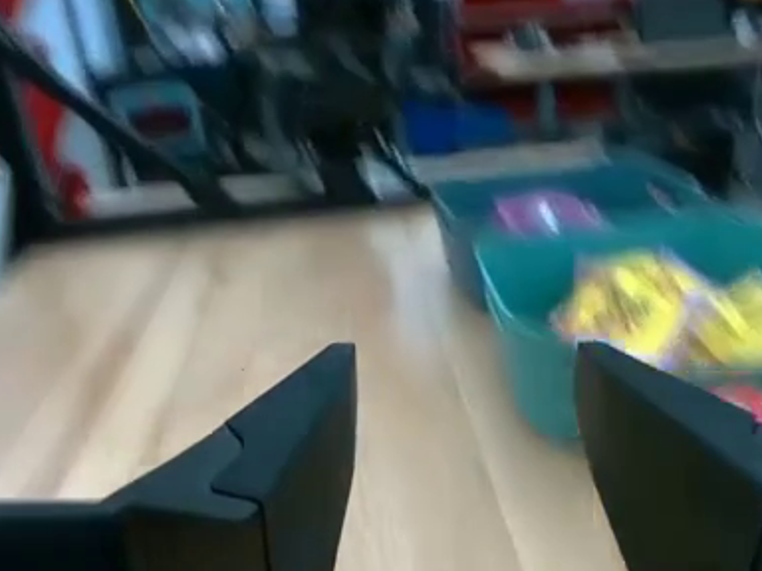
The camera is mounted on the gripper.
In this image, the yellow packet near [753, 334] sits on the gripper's right.
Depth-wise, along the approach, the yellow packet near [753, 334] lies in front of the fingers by 24 cm.
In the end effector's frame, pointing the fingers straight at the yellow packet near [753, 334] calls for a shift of 19 cm to the right and 12 cm down.
